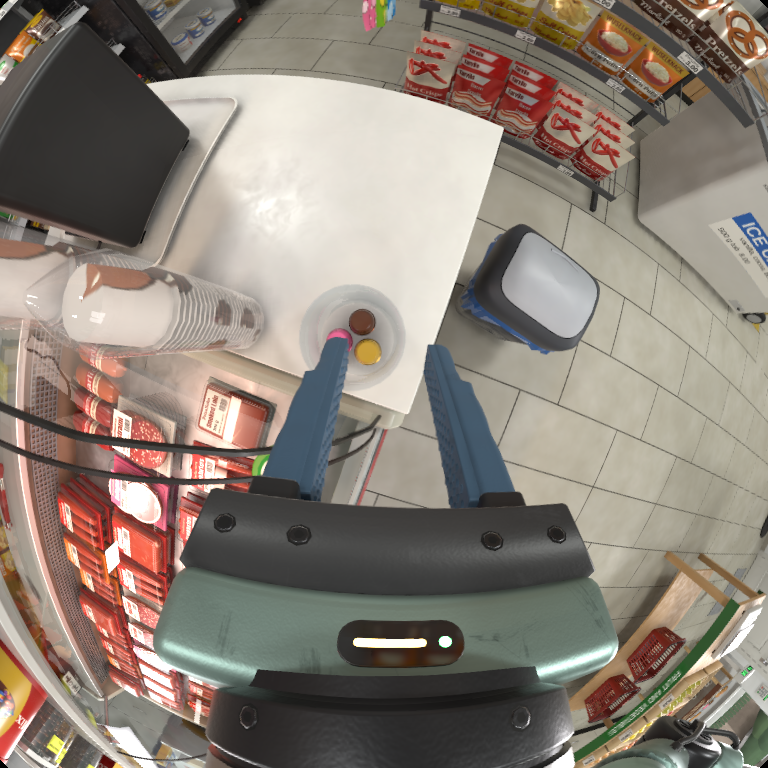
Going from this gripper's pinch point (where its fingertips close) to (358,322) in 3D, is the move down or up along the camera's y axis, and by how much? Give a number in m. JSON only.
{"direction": "up", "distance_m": 0.062}

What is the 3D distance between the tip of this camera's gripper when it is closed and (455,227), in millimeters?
333

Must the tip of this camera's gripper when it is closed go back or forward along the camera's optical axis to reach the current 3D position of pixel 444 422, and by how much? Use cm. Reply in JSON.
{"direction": "back", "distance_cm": 5.3}

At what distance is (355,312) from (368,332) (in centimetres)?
3.4

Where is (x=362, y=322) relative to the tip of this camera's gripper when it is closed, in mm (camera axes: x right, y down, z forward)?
(-28, -62, 230)

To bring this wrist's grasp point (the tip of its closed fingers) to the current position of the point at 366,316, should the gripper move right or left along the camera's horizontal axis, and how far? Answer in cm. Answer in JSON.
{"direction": "left", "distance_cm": 2.3}

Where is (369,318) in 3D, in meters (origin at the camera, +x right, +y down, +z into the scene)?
(-0.018, -0.081, 0.397)

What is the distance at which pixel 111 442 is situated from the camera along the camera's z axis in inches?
6.81

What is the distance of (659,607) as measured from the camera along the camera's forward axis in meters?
1.22

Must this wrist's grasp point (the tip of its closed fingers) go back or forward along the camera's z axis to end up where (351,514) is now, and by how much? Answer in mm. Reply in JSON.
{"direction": "back", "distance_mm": 108}

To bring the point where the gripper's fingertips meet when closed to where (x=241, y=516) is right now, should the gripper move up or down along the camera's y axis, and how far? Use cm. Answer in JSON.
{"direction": "down", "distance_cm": 4.1}

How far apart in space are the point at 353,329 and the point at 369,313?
2.9cm

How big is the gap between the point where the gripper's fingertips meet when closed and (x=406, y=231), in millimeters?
313

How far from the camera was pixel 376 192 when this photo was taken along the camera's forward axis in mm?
404

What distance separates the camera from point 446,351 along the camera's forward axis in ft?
0.51

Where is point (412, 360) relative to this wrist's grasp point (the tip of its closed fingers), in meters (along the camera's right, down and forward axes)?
(0.037, -0.017, 0.265)

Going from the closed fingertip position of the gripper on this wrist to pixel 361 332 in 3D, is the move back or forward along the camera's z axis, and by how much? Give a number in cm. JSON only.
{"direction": "forward", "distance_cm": 23.6}

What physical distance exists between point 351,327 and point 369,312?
30 millimetres

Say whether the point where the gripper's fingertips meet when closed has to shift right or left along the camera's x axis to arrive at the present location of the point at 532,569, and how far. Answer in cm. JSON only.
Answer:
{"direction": "right", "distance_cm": 2.6}

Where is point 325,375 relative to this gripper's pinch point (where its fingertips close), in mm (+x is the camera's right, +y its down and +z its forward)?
(-24, 12, -42)
